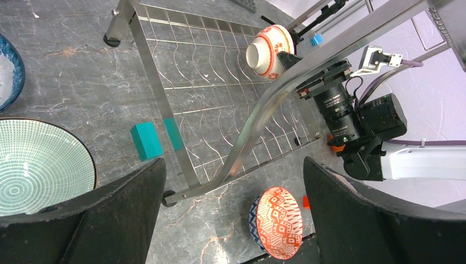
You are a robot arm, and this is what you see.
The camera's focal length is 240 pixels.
the pale green bowl depth from viewpoint: 233 mm
